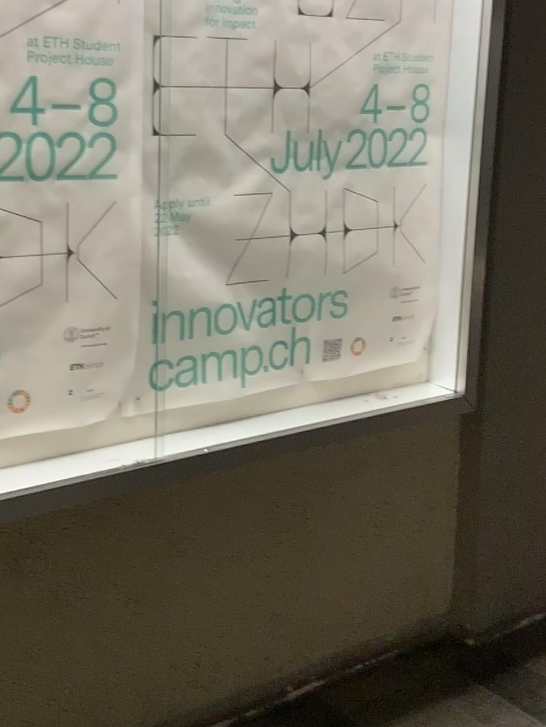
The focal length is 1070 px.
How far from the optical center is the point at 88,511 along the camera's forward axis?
2334mm

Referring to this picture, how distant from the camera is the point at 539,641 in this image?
10.4ft

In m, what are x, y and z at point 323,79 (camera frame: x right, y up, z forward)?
(0.12, 0.65, 2.41)

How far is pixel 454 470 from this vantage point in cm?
304

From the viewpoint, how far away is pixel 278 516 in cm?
268

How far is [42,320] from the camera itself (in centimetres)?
212

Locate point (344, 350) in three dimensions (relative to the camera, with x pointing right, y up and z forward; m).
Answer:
(0.17, 0.03, 2.64)

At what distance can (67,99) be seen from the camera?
80.0 inches

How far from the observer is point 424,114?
262 cm

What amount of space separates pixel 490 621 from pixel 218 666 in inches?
37.0

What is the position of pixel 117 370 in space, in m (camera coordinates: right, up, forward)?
(-0.33, -0.01, 2.26)

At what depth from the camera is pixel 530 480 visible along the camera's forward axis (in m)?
3.15

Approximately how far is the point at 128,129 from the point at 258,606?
1.24m

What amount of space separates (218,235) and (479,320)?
89cm

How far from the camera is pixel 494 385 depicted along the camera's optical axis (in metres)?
3.00
